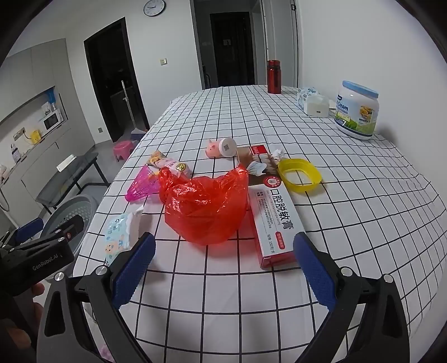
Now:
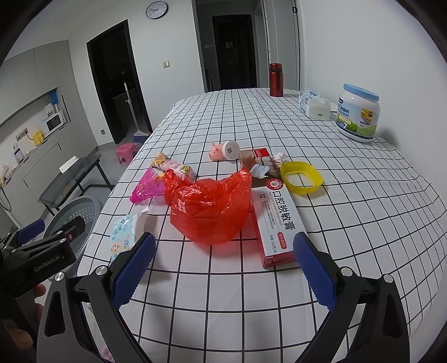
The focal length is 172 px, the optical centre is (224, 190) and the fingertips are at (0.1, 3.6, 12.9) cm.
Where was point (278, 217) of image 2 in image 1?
[276, 216]
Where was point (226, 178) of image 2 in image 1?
[223, 176]
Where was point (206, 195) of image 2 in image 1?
[201, 194]
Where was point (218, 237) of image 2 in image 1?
[213, 237]
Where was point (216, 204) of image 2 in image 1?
[211, 203]
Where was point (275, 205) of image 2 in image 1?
[272, 204]
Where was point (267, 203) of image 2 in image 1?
[264, 202]
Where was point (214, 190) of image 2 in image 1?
[209, 188]
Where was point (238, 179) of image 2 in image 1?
[235, 176]
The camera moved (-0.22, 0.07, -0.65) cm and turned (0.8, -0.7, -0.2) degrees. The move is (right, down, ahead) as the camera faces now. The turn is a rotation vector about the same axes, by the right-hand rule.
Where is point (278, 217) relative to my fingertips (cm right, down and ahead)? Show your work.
Same point in image 1: (276, 216)
Lens distortion: small
Without the rotation = (276, 216) rotated by (-0.8, 0.7, 0.2) degrees = (278, 219)
Disparity in y = 219 - 217 = 2 px, too small to triangulate
Depth ≈ 19.3 cm
Right of the camera ≈ 6.3 cm
Down from the camera ≈ 3.2 cm
From the fingertips = (right, down, depth) - fingertips = (6.3, 3.2, 19.3) - (0.1, 3.6, 12.9) = (6.2, -0.4, 6.4) cm
Would the fingertips close on that exact spot? no
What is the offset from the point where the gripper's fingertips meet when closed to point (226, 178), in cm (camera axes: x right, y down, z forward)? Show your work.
Same point in image 1: (223, 176)
Lens distortion: small
Without the rotation = (223, 176) rotated by (-0.8, 0.7, 0.2) degrees = (225, 178)
Disparity in x = 225 - 226 = -1 px, too small to triangulate
Depth ≈ 21.5 cm
Right of the camera = (x - centre x) · depth / focal length = (226 - 224) · 21.5 / 172 = 0.2 cm
Down from the camera = (y - centre y) · depth / focal length = (178 - 190) · 21.5 / 172 = -1.5 cm
From the fingertips = (right, down, depth) - fingertips = (0.2, -1.5, 21.5) - (0.1, 3.6, 12.9) = (0.1, -5.1, 8.6) cm
Would the fingertips close on that exact spot? no
